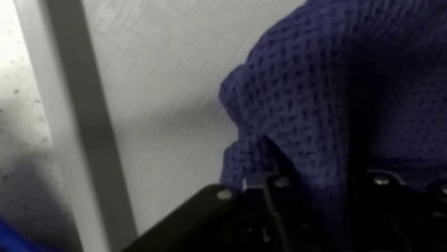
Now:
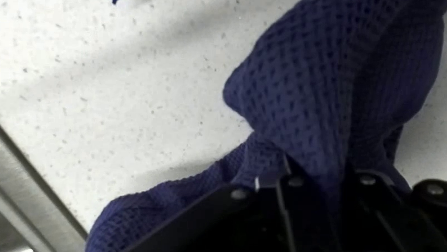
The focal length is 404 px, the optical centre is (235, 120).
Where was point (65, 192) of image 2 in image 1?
out of view
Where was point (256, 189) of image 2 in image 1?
on the gripper
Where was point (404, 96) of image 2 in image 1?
moved
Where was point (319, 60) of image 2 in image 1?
moved
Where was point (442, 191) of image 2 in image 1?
on the gripper
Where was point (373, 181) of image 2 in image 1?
on the gripper
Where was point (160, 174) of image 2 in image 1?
out of view
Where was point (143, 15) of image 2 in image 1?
out of view
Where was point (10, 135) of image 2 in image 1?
out of view
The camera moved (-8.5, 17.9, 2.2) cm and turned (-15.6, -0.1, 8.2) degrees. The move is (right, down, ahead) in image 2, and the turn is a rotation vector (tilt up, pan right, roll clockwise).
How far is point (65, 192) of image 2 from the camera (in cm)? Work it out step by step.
Same point in image 1: out of view, so can't triangulate
Depth by eye ≈ 29.5 cm
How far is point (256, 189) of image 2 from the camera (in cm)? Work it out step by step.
Same point in image 1: it moves with the camera, so can't triangulate
Depth by eye ≈ 12.3 cm
